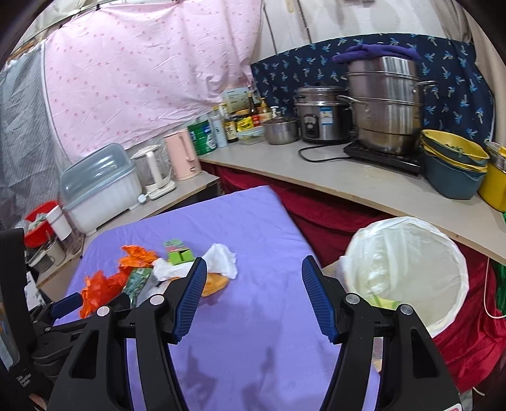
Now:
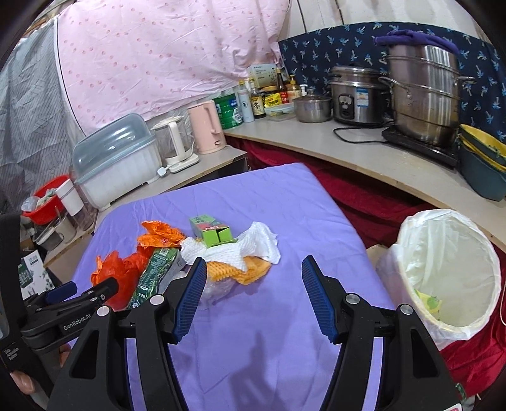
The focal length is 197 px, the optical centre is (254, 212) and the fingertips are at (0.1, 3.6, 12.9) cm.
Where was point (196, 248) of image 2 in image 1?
[165, 267]
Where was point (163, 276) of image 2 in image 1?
[140, 290]
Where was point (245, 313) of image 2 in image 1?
[211, 321]
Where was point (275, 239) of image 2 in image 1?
[234, 258]
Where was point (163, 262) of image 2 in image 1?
[139, 279]
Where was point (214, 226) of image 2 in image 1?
[178, 248]
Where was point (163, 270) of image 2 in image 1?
[140, 286]
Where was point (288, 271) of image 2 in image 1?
[245, 284]
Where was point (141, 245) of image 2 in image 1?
[122, 265]
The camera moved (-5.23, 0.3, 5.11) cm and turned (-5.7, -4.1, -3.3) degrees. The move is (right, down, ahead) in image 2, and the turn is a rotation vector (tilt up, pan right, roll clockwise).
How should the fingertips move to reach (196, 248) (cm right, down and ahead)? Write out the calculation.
In image 1: (165, 267)
Lens distortion: too large to triangulate
Depth by eye ≈ 27.6 cm
Right of the camera ≈ -8.4 cm
Down from the camera ≈ 5.3 cm
From the fingertips = (right, down, depth) - fingertips = (-8.4, 5.3, 27.6) - (0.1, 3.6, 12.9) = (-8.5, 1.7, 14.7) cm
Would closing now pinch that exact spot? no
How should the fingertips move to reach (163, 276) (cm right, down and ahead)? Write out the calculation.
In image 1: (140, 290)
Lens distortion: too large to triangulate
Depth by eye ≈ 25.2 cm
Right of the camera ≈ -13.1 cm
Down from the camera ≈ 9.2 cm
From the fingertips = (right, down, depth) - fingertips = (-13.1, 9.2, 25.2) - (0.1, 3.6, 12.9) = (-13.2, 5.6, 12.3) cm
Would closing now pinch that exact spot? no
